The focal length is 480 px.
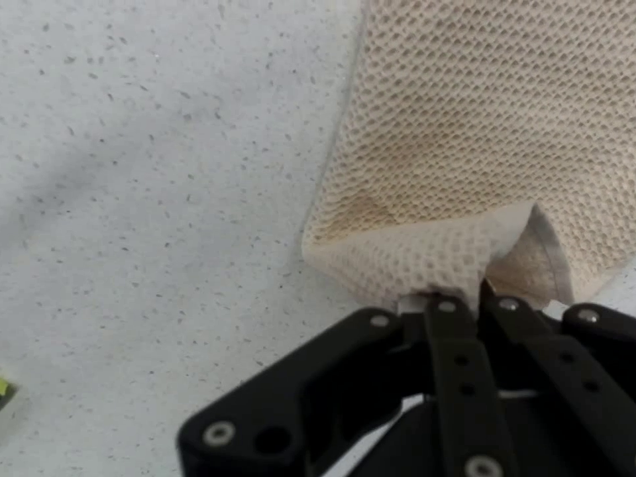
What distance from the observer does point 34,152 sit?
22.7cm

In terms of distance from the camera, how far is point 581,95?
0.215m

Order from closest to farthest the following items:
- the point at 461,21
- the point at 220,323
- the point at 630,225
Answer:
the point at 461,21
the point at 630,225
the point at 220,323

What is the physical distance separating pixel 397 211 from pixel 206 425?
17.1cm

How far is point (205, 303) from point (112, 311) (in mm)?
48

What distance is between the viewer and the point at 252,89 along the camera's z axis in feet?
0.708

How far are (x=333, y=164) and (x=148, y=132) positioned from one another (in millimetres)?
84

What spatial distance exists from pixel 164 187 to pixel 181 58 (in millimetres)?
61

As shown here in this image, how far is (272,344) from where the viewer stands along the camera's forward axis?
11.40 inches

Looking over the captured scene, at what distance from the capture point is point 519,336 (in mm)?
109

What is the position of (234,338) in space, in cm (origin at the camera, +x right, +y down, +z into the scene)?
(-4.8, 5.8, 28.6)

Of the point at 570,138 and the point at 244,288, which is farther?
the point at 244,288

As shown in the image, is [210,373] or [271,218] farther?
[210,373]

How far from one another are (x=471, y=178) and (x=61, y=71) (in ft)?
0.614

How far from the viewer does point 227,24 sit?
20.3cm

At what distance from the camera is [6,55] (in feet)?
0.677

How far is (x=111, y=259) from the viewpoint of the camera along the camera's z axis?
0.256 m

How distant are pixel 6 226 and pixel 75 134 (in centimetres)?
6.1

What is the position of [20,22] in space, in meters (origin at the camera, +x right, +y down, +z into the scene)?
(-0.116, -0.085, 0.200)

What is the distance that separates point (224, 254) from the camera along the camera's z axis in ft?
0.846

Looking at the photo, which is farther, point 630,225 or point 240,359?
point 240,359

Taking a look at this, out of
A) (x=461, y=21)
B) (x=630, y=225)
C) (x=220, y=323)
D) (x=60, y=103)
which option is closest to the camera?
(x=461, y=21)

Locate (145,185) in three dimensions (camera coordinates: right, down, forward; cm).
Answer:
(-8.1, -2.5, 23.6)
